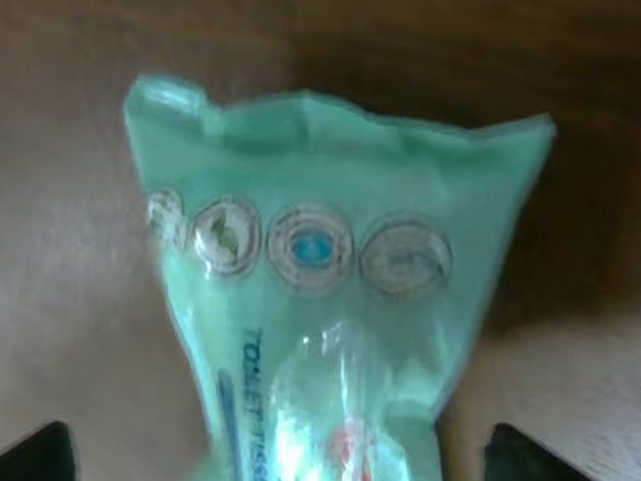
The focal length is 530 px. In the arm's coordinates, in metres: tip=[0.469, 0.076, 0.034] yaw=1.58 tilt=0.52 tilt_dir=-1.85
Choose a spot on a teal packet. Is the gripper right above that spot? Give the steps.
Teal packet: pixel (333, 210)
Where the gripper would land: (274, 449)
Offset right in the image: about 0.007 m
Offset up in the image: about 0.044 m
Image right, in the arm's axes = (cos(yaw), sin(yaw)) = (cos(1.58), sin(1.58)) = (-0.009, 1.000)
Image up, in the arm's axes = (-sin(yaw), cos(yaw)) = (-1.000, -0.009)
Move = offset right * image right + offset up * image up = 0.007 * (-0.009, 1.000) + 0.044 * (-1.000, -0.009) = (-0.044, 0.007) m
New position = tip + move = (0.469, 0.076) + (-0.044, 0.007) = (0.425, 0.083) m
Distance to move = sqrt((-0.044)^2 + 0.007^2) = 0.045 m
Lined up (within 0.02 m)? 0.045 >= 0.02, so no
